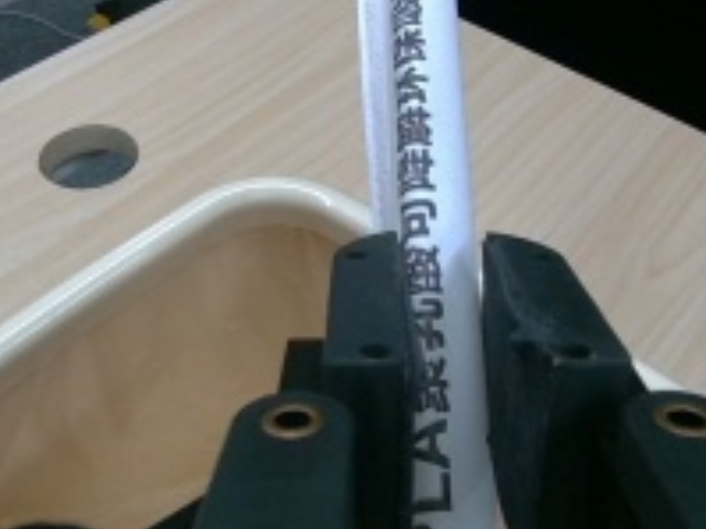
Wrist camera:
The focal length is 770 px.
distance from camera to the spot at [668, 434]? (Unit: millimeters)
70 millimeters

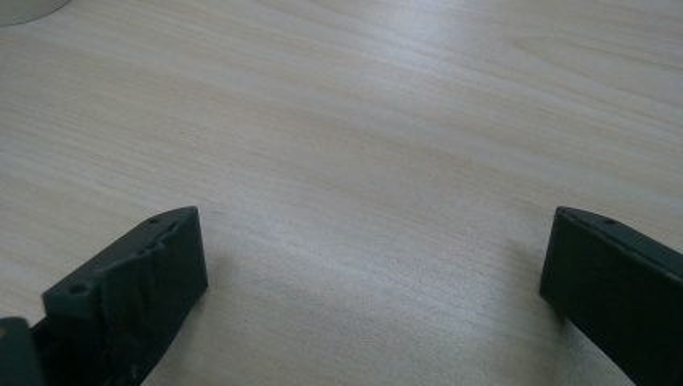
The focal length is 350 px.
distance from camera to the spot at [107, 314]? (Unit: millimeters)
53 millimeters

